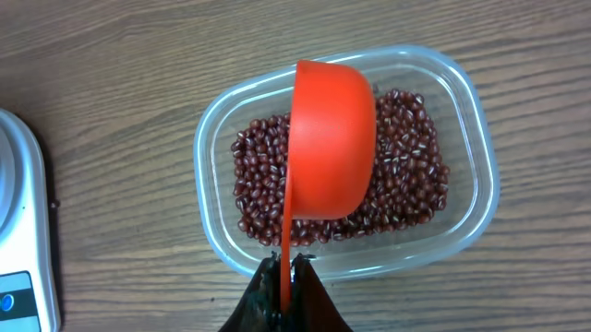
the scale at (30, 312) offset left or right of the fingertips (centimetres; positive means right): -22.1
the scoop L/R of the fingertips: right
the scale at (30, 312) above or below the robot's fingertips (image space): below
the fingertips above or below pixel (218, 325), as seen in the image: above
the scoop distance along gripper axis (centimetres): 3.1
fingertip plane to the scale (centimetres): 10.2
